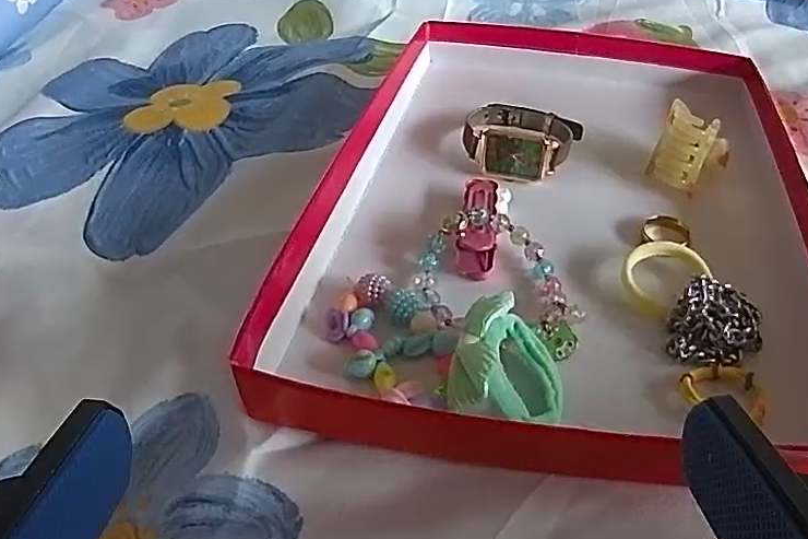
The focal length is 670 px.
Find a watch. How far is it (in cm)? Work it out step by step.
Location: (507, 140)
Opposite edges: (463, 134), (568, 151)
Size in the image = sqrt((568 - 463)^2 + (151 - 134)^2) = 106 px
True size ≈ 5.2 cm
Depth = focal length * true size / size in the image = 670 * 5.2 / 106 = 32.9 cm
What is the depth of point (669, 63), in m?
0.397
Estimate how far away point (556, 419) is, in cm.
20.8
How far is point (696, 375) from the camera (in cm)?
22.0
